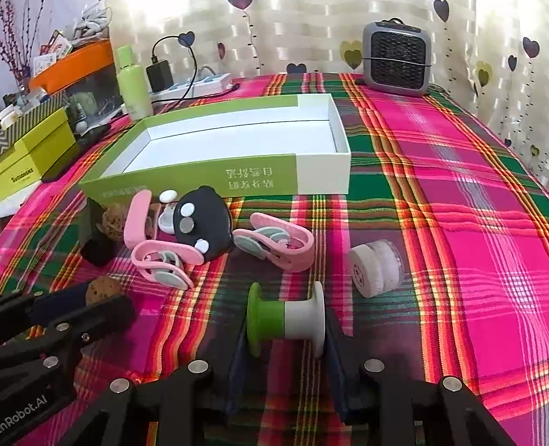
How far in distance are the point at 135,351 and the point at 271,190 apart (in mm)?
141

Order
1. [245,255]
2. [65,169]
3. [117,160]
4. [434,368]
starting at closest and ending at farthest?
[434,368]
[245,255]
[117,160]
[65,169]

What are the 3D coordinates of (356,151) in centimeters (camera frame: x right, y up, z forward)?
(7.6, 6.8, 23.4)

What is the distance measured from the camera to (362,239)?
158 mm

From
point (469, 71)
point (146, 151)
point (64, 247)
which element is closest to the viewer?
point (64, 247)

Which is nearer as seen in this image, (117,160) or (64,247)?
(64,247)

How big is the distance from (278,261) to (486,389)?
0.14m

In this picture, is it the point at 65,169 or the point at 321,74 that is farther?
the point at 321,74

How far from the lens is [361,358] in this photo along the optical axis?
3.00 inches

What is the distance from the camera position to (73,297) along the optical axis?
0.400 ft

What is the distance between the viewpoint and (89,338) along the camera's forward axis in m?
0.09

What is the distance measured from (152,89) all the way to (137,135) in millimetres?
278

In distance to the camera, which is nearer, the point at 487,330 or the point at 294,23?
the point at 487,330

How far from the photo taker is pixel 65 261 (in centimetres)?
17.7

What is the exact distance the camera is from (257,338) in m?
0.10

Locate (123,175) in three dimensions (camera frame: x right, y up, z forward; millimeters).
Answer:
(-123, 41, 189)

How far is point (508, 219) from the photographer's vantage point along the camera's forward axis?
154 mm

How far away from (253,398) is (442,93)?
591 millimetres

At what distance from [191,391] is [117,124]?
557 mm

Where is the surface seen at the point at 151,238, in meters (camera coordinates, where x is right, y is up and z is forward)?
(-0.087, -0.009, 0.172)

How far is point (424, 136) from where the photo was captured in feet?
0.84

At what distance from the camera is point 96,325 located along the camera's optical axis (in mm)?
99

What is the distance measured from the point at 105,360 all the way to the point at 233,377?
3.93 inches
